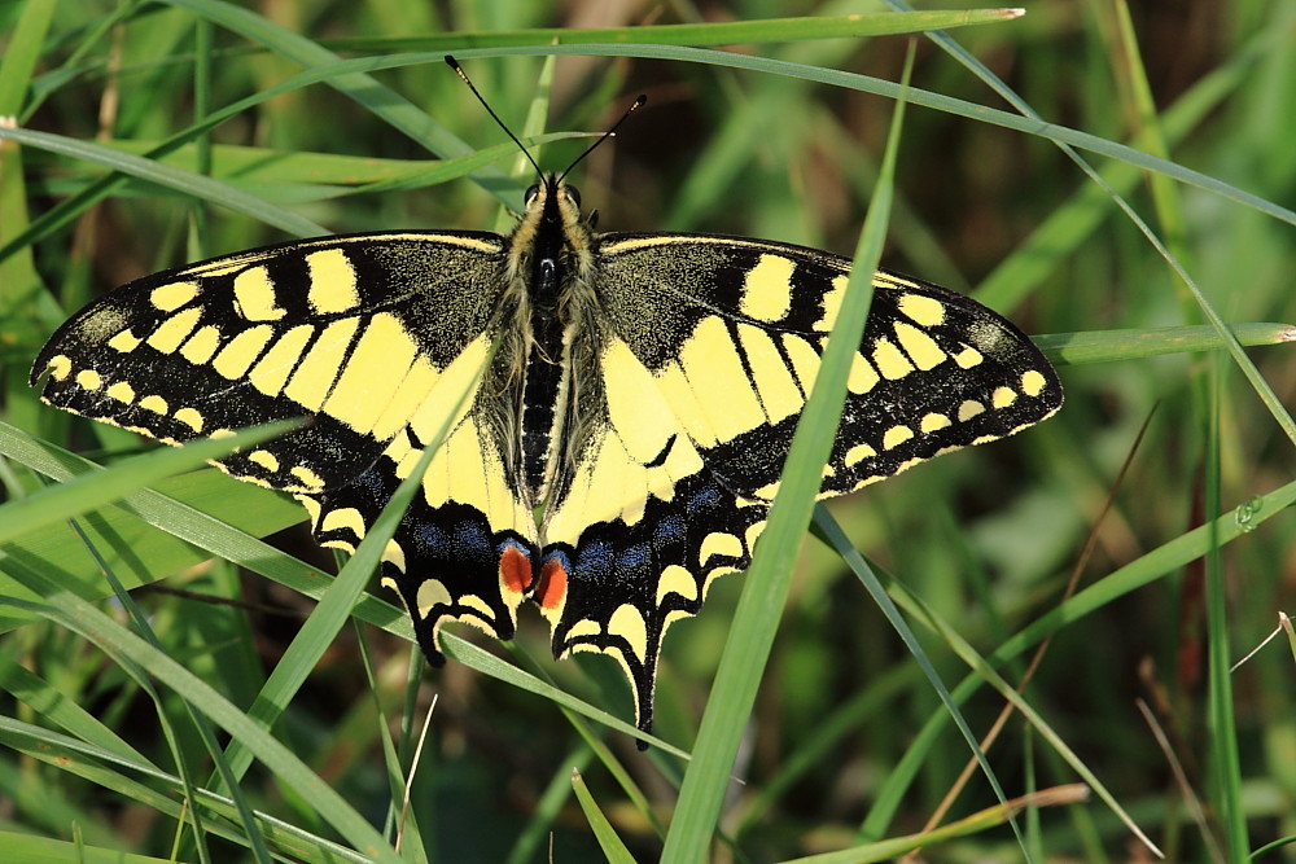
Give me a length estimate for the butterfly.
0.07 m.
